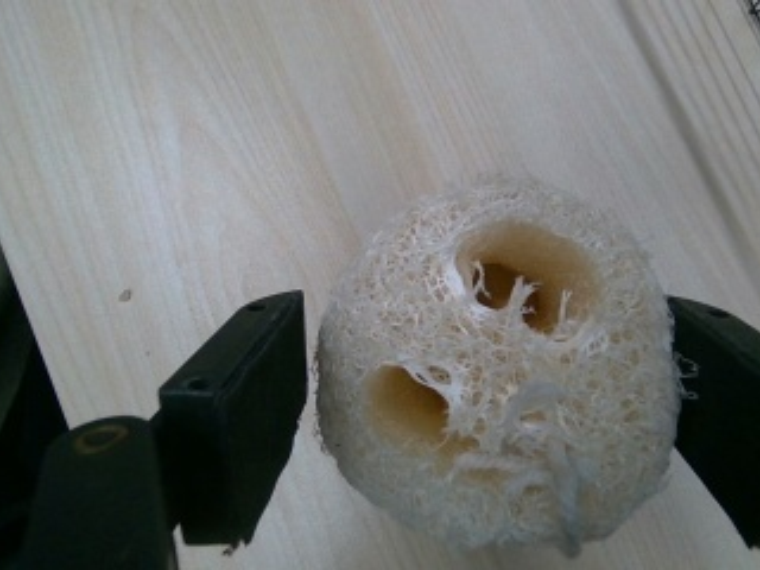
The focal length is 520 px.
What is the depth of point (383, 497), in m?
0.078
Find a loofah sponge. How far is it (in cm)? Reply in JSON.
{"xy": [499, 397], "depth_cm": 7.4}
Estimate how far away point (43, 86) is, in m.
0.167
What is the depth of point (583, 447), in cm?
7.4
